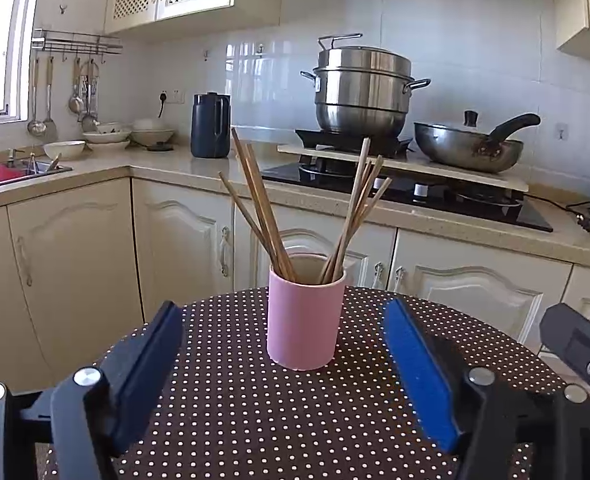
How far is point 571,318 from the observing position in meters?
0.123

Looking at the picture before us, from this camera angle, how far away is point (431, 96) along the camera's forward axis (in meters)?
1.108

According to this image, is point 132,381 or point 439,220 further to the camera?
point 439,220

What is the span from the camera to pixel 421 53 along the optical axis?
1.070 m

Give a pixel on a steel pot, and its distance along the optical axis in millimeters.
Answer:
(363, 88), 853 millimeters

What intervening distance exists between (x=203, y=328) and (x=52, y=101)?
1.338 m

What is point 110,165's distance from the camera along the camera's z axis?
0.993 metres

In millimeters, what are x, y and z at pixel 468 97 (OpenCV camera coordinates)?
(608, -481, 1052)

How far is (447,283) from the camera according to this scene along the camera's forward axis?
714 mm

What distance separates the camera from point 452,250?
68.6 cm

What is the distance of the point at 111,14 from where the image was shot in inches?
47.78

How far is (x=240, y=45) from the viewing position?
1.354m

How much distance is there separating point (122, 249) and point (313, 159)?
0.684 m

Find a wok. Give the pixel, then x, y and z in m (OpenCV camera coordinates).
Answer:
(468, 146), at (0.415, -0.214, 0.748)

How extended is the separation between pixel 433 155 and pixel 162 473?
88.1 centimetres

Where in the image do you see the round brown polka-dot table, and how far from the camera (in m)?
[279,461], 0.262 m

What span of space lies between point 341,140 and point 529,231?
0.515 meters

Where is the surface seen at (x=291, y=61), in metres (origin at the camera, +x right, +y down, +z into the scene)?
(-0.011, -0.712, 1.293)

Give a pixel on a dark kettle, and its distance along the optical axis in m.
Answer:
(210, 126), 1.156 m

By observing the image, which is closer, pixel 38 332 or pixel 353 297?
pixel 353 297

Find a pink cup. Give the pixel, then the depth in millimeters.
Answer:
(305,325), 358 millimeters

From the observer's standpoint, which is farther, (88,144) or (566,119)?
(88,144)
